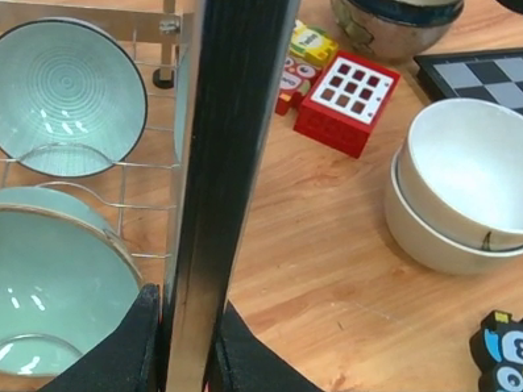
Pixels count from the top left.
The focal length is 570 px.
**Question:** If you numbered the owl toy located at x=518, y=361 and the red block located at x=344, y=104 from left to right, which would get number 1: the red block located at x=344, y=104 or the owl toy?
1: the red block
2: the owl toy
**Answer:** 1

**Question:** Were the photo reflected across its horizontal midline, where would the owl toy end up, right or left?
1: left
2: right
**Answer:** 2

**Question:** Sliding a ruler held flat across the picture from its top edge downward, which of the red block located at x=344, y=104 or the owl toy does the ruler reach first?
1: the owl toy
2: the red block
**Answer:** 2

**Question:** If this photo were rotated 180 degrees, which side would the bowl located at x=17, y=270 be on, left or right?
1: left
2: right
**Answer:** 2

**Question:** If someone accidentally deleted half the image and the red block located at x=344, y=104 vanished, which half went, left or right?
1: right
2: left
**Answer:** 1

